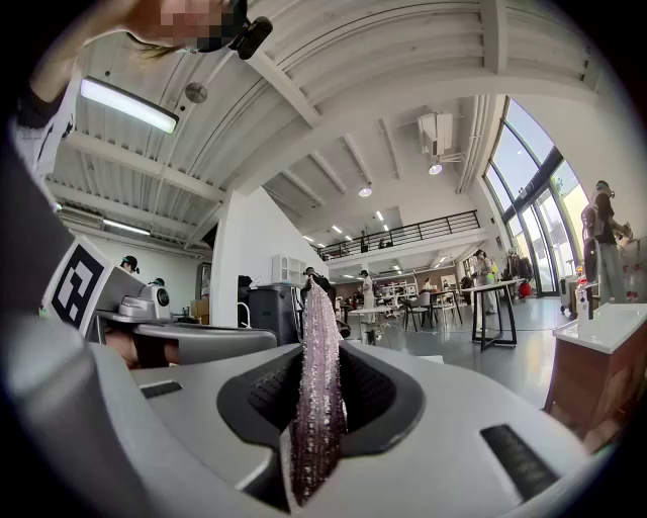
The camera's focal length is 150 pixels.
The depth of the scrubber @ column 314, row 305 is 104mm.
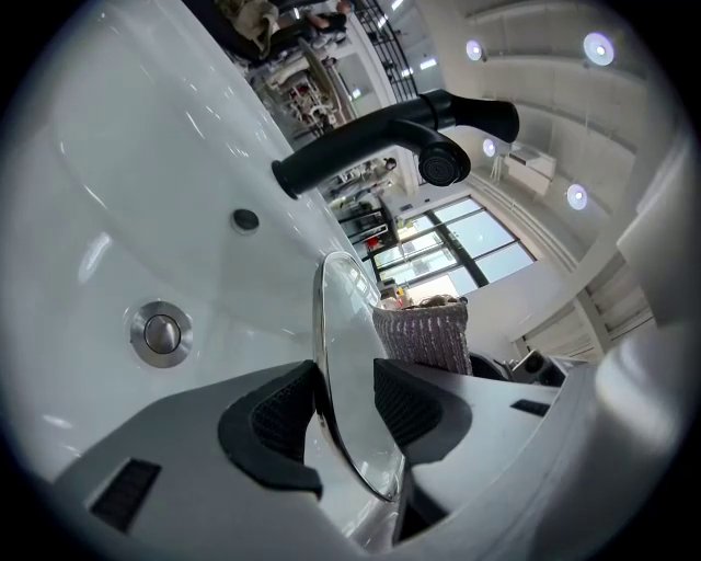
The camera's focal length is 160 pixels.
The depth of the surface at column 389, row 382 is 77mm.
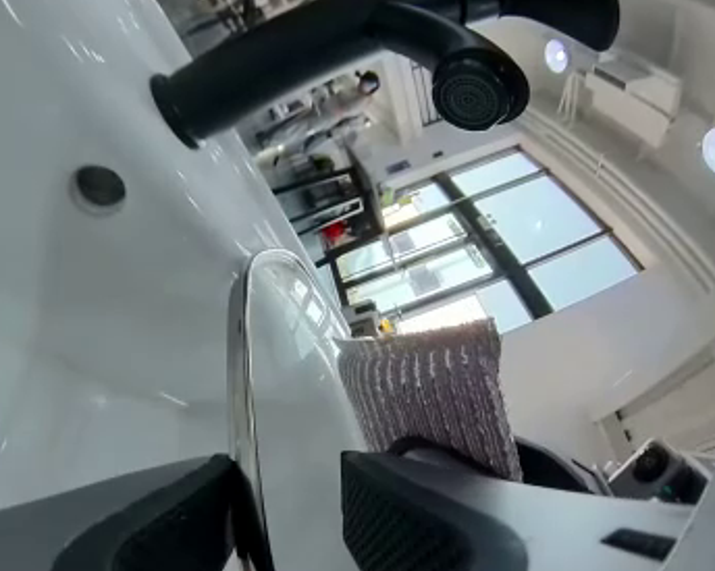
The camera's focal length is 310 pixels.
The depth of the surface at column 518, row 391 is 3238mm.
